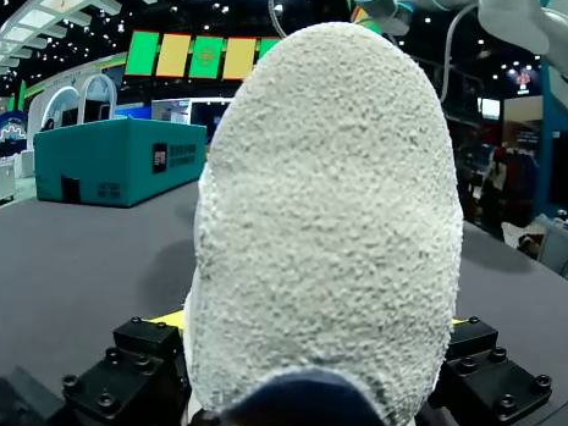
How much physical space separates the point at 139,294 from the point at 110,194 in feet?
0.920

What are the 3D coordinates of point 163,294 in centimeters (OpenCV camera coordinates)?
(-8.9, 5.8, 16.6)

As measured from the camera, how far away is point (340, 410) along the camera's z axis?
4.3 cm

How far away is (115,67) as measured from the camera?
431.4 cm

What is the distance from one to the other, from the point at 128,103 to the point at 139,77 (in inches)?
24.75

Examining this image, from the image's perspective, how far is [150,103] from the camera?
4905 mm

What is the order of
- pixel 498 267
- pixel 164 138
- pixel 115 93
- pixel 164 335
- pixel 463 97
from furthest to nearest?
pixel 115 93
pixel 463 97
pixel 164 138
pixel 498 267
pixel 164 335

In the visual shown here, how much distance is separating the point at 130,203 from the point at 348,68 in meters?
0.410

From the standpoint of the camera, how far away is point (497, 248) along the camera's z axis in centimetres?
28.5

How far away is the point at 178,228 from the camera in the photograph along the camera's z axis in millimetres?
299

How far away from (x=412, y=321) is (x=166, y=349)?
2.87 inches

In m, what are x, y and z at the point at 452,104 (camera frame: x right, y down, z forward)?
(1.761, -1.185, 2.153)

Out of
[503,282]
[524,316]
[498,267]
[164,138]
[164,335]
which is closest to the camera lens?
[164,335]

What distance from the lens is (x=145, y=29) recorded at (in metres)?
4.233

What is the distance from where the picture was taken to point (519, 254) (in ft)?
0.851

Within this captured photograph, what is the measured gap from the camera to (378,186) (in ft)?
0.163

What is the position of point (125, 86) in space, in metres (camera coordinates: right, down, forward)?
(-3.740, -2.868, 4.597)

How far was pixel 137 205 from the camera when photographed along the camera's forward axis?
386mm

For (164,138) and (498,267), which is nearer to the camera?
(498,267)

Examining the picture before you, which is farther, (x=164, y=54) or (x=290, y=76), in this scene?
(x=164, y=54)

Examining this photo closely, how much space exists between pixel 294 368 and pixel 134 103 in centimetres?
639.7

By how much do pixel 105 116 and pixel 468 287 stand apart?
21.725 ft

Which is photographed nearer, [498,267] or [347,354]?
[347,354]
